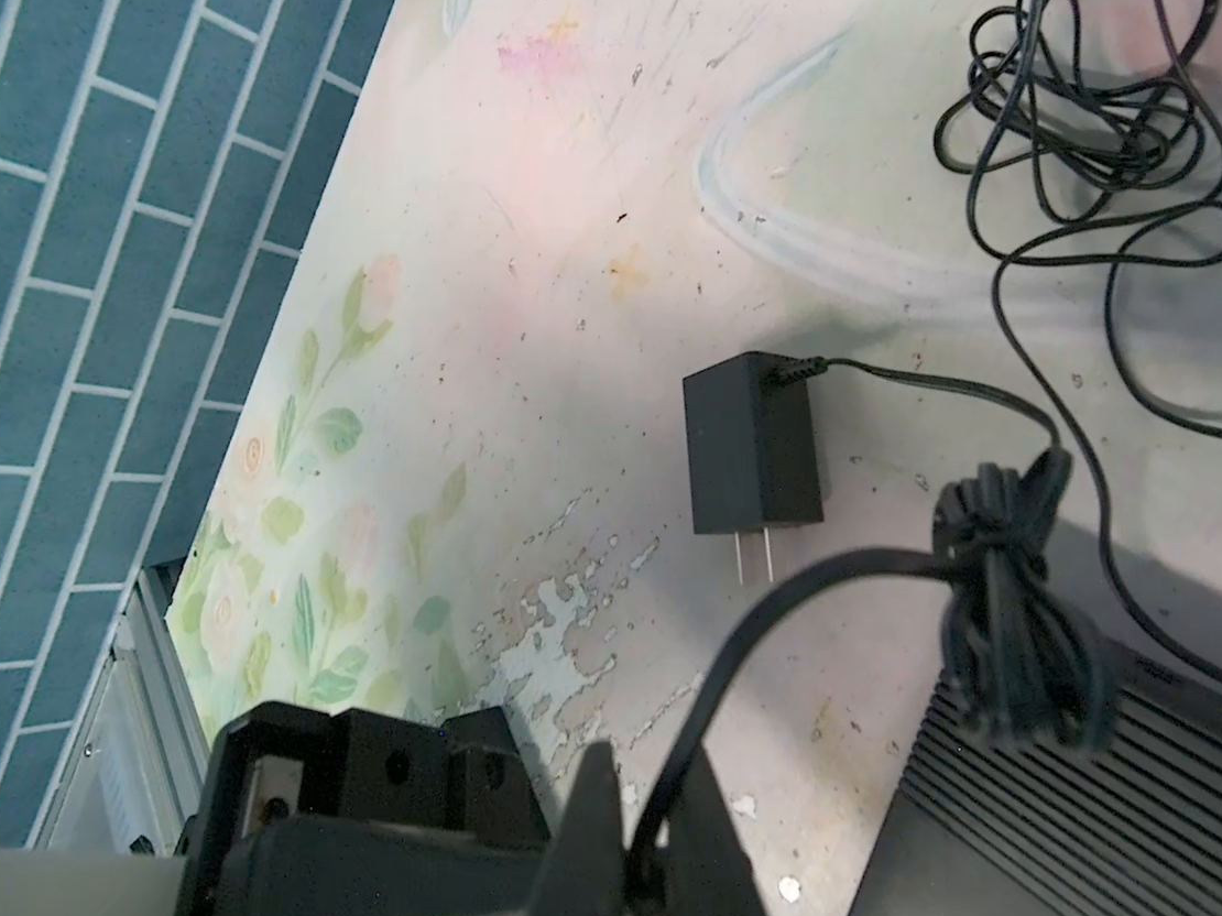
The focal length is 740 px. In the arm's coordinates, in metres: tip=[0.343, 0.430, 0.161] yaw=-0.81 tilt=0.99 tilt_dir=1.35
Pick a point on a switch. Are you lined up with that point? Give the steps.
Switch: pixel (1070, 830)
Where the gripper would land if lowered straight down: (940, 695)
Offset right in the image ≈ 0.023 m
Offset up in the image ≈ -0.025 m
Image right, in the arm's axes = (cos(yaw), sin(yaw)) = (cos(-0.81), sin(-0.81)) = (0.689, -0.724)
Image up, in the arm's axes = (-sin(yaw), cos(yaw)) = (0.724, 0.689)
Move = offset right · image right + offset up · image up = 0.023 · (0.689, -0.724) + (-0.025) · (0.724, 0.689) = (-0.002, -0.034) m
New position = tip + move = (0.343, 0.430) + (-0.002, -0.034) = (0.341, 0.396) m
Length of the move = √((-0.002)² + (-0.034)²) = 0.034 m
Lined up (within 0.02 m)? 0.034 ≥ 0.02, so no
